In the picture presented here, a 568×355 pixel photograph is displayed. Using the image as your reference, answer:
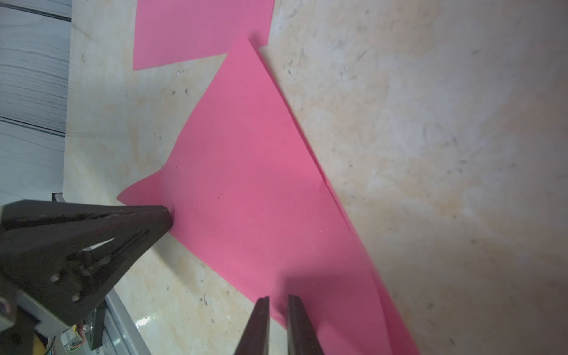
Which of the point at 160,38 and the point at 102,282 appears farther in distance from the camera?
the point at 160,38

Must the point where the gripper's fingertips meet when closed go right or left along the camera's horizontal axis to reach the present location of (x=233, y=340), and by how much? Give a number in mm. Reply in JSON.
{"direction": "left", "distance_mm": 28}

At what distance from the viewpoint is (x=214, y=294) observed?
0.13 metres

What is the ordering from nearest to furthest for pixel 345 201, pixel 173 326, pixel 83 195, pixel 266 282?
pixel 345 201
pixel 266 282
pixel 173 326
pixel 83 195

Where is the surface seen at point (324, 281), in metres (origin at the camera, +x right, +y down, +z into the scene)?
(0.019, 0.038, 0.086)

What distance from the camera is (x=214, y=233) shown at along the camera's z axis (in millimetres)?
128

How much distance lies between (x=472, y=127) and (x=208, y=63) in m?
0.14

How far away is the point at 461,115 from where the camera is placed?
0.200ft

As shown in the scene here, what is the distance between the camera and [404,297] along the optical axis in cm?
7.0

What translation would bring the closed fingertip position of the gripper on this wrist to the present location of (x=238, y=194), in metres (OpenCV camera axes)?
(-0.024, -0.047, 0.019)

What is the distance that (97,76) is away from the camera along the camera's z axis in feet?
0.87

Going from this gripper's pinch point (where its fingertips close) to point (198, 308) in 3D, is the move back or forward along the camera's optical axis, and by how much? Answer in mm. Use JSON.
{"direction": "forward", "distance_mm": 45}

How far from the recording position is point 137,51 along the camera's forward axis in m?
0.19

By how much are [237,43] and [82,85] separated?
0.35 meters

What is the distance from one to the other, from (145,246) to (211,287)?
6.2 centimetres

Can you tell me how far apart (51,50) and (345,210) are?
65.2 cm

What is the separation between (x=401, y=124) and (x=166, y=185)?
0.17m

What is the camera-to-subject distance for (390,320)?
0.236 feet

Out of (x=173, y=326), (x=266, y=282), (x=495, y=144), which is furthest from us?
(x=173, y=326)

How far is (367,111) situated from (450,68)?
26mm

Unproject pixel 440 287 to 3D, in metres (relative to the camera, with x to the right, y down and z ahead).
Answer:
(0.052, 0.030, 0.064)

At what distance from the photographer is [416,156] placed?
67 millimetres

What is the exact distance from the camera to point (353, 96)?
79 mm

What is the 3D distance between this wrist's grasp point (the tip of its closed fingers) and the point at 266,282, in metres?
0.01

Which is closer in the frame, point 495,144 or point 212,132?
point 495,144

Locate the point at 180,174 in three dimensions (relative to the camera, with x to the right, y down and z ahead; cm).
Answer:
(-7.5, -0.9, 15.0)
